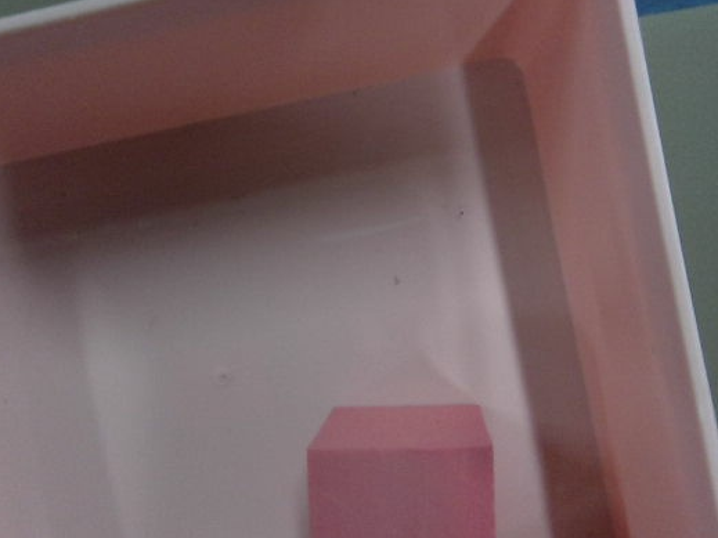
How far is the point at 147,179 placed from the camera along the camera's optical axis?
0.944 ft

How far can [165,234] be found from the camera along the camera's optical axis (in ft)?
0.940

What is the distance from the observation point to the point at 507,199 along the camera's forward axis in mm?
271

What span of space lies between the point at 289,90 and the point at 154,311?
113mm

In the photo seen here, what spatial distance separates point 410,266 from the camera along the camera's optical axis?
276 millimetres

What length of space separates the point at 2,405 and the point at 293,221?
154 millimetres

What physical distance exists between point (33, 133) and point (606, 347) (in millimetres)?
244

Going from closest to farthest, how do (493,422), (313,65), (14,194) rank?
(313,65)
(493,422)
(14,194)

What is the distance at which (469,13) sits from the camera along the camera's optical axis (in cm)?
22.4

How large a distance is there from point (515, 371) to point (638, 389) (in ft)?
0.215

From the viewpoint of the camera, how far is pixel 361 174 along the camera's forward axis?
0.278 metres

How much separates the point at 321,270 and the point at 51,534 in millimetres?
168

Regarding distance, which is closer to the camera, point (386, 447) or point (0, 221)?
point (386, 447)

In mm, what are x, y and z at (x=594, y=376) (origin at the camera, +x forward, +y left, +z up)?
(262, -97, -45)

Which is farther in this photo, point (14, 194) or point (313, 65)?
point (14, 194)

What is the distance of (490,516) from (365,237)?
0.406 feet

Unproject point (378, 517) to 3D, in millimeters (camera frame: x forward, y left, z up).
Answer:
(214, -7, -83)

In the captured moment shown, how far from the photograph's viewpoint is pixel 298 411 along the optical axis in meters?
0.280

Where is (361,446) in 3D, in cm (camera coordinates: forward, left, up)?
(22.0, -0.1, -6.0)

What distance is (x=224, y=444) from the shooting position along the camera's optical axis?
0.929ft

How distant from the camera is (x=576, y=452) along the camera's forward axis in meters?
0.268

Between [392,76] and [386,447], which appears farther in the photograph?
[392,76]

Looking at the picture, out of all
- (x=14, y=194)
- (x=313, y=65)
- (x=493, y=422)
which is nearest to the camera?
(x=313, y=65)
